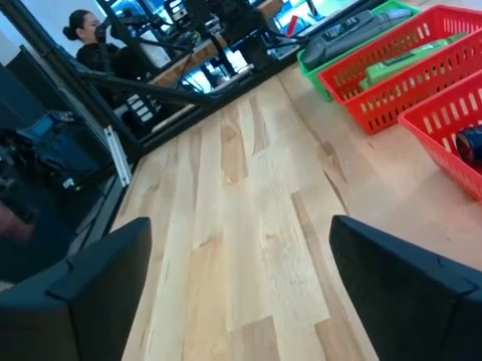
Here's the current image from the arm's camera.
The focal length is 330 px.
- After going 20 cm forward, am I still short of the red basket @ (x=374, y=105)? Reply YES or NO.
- YES
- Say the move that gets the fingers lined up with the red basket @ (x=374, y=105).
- Right 14.9 cm and up 0.9 cm
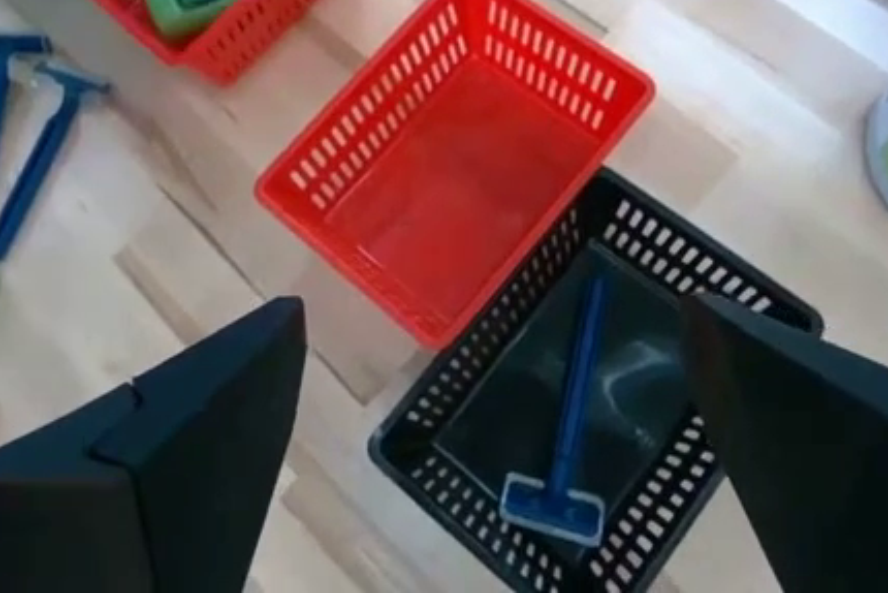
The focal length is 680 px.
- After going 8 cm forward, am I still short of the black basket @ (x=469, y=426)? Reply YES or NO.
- YES
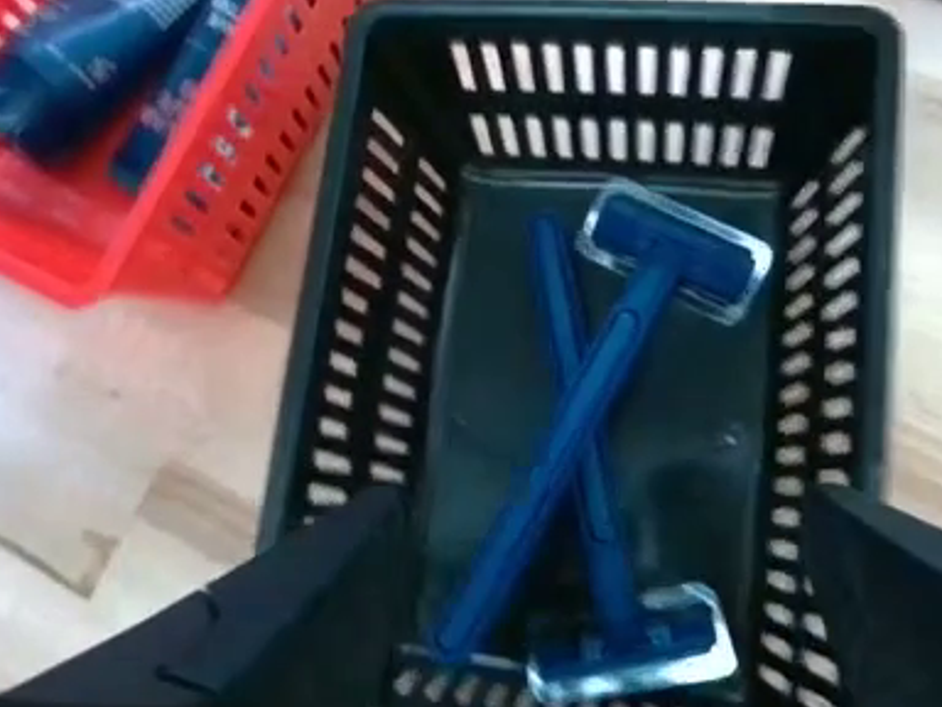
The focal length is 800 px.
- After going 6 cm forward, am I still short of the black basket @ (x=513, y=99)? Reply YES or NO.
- YES
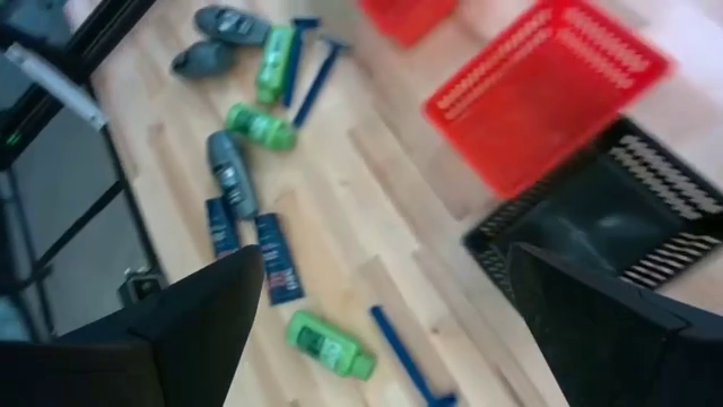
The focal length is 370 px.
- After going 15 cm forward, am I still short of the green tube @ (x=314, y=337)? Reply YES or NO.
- YES
